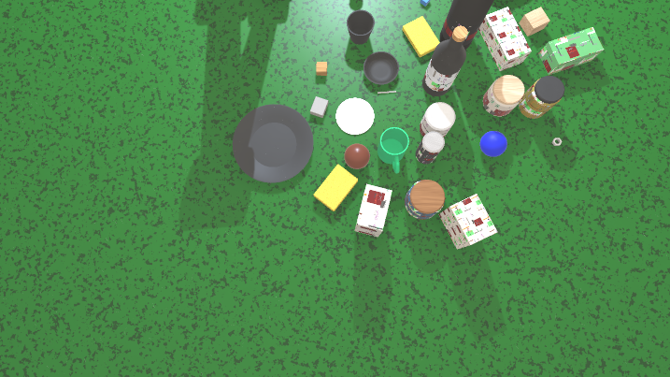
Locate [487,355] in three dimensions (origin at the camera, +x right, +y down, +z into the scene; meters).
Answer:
(0.370, 0.404, 1.340)

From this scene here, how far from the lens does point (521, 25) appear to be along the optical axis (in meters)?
1.49

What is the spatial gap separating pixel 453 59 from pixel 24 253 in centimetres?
120.4

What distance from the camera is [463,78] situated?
57.73 inches

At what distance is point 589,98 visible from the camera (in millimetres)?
1453

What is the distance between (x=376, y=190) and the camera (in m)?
1.25

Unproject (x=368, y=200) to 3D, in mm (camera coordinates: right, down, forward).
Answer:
(77, 28, 1247)

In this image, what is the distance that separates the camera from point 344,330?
1353 millimetres

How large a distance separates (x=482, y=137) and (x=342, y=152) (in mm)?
363

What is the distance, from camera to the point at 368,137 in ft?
4.72

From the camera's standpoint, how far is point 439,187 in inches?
51.65

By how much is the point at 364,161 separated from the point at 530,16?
23.49 inches

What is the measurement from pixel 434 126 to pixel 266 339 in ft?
2.21

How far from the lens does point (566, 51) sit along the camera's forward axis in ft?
4.59

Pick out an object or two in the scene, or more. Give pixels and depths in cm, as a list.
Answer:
- ball [493, 143]: 136.7 cm
- box [467, 222]: 125.0 cm
- sponge [335, 188]: 138.4 cm
- can [430, 147]: 129.5 cm
